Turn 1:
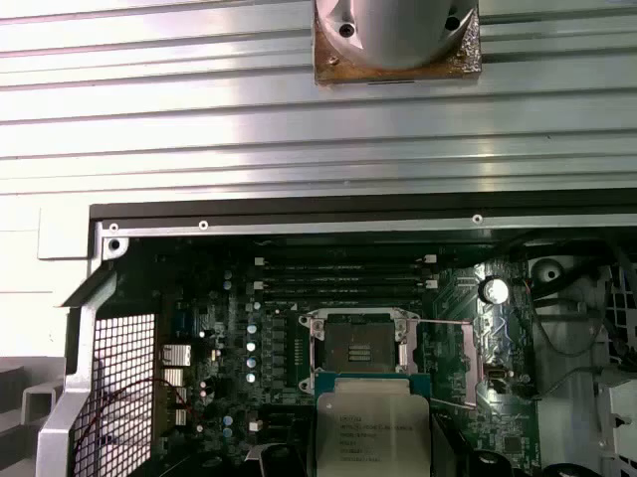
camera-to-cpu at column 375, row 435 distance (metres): 0.145
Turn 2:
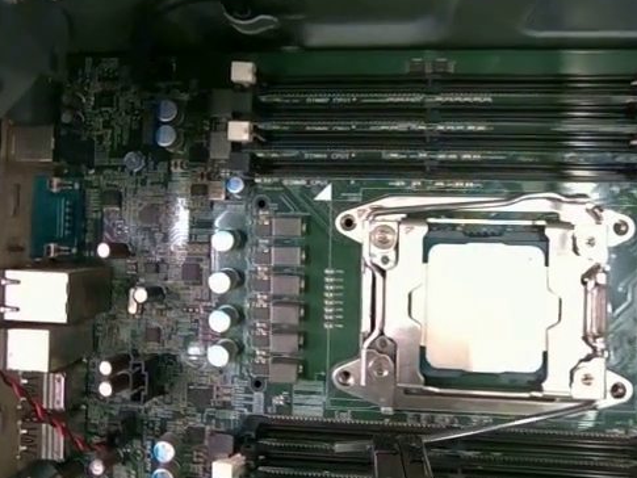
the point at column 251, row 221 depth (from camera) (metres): 0.193
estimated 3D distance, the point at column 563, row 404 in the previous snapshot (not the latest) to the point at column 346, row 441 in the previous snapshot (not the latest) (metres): 0.193
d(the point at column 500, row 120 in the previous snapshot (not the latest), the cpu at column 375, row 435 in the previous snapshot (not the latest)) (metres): 0.193
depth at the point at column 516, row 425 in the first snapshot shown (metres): 0.264
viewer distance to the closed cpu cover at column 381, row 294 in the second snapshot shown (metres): 0.183
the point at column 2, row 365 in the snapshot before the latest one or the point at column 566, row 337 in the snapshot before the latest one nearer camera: point at column 566, row 337 in the snapshot before the latest one
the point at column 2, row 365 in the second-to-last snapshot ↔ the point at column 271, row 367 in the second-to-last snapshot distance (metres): 0.212
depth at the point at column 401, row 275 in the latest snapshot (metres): 0.180
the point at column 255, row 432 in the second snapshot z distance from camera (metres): 0.182
